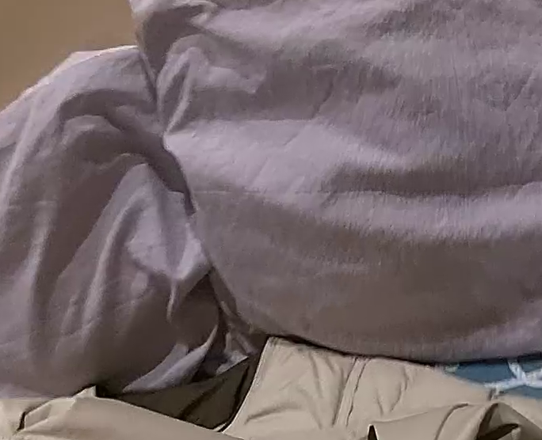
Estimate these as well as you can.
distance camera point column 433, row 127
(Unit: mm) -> 275 millimetres.
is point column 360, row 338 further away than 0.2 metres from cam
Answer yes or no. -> Yes.
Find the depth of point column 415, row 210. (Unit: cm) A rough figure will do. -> 29 centimetres.
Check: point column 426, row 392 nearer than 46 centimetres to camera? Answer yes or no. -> Yes.
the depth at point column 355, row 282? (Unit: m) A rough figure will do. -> 0.32 metres.
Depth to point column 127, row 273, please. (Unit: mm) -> 425 millimetres.
